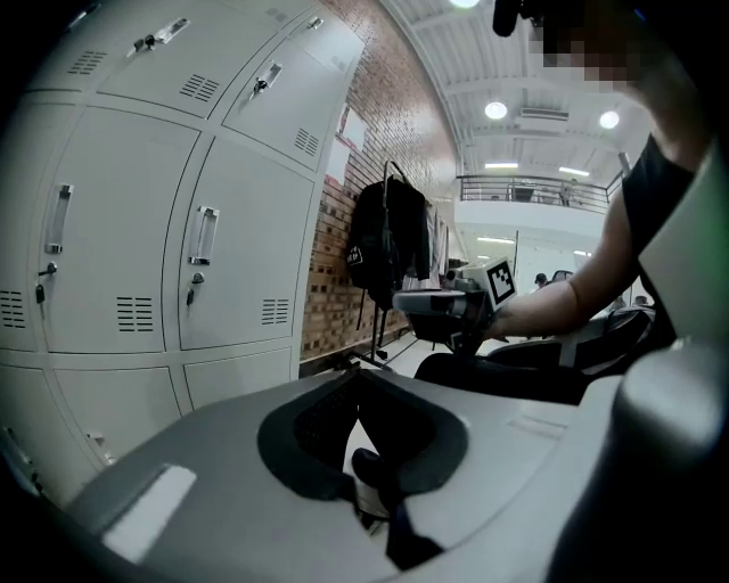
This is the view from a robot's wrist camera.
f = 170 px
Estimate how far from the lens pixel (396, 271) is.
It's roughly 33.9 in from the lens.
